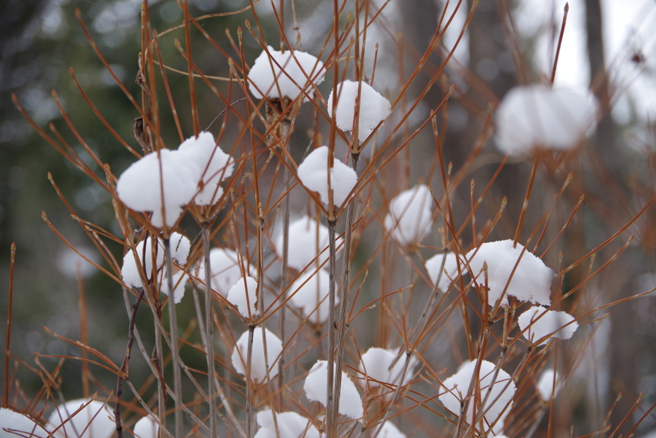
the white snow cap near column 544, row 118 tip-to-tip length = 9 centimeters
est. distance the white snow cap near column 544, row 118 to the dried plant stem near column 284, row 285 = 28 centimeters
estimated depth of the dried plant stem near column 284, row 285 = 42 centimeters
